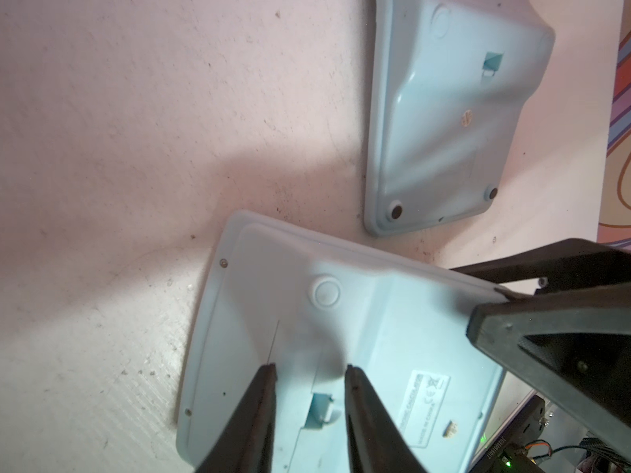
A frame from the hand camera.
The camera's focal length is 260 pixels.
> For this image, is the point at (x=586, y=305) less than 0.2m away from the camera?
yes
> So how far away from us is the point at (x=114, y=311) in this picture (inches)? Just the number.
4.3
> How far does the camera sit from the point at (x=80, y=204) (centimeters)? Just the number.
9.6
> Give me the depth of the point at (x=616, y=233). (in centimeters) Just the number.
39.6
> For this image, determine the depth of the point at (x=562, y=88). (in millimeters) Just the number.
235
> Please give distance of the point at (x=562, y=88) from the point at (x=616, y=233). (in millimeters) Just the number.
297
